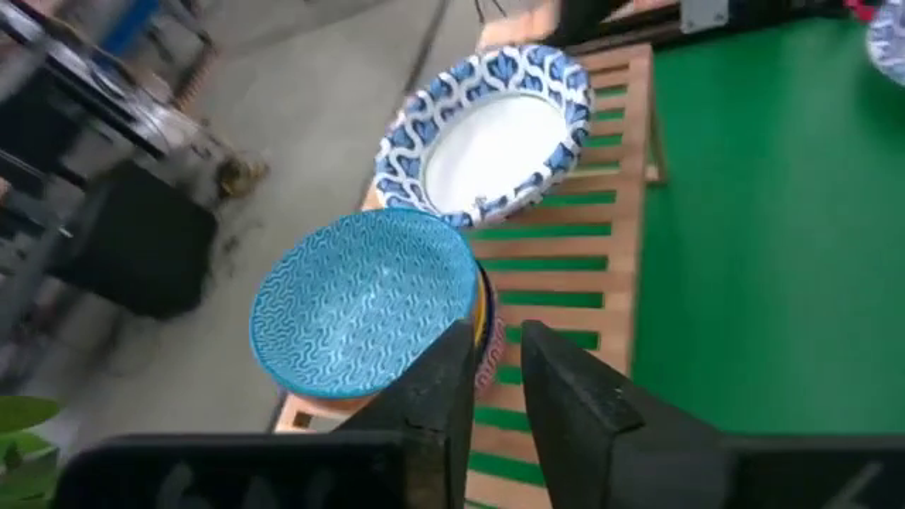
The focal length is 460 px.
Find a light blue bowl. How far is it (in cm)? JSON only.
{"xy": [369, 289], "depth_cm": 27.3}
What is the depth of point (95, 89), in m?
2.654
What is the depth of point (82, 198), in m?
2.090
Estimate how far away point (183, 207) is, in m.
2.343
